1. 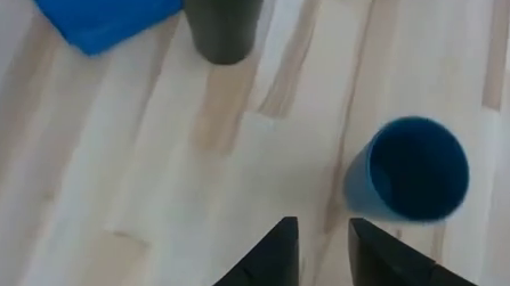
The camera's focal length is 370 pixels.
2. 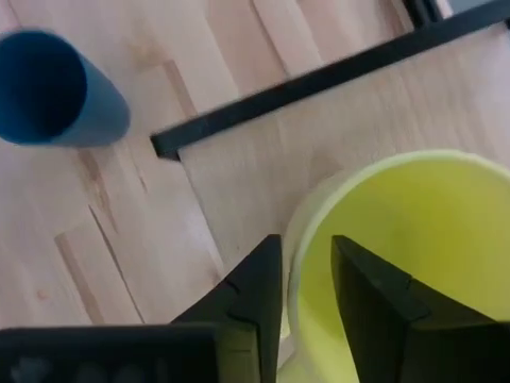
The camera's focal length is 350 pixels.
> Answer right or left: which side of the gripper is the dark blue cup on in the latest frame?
left
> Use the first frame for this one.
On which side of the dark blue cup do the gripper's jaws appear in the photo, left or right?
left
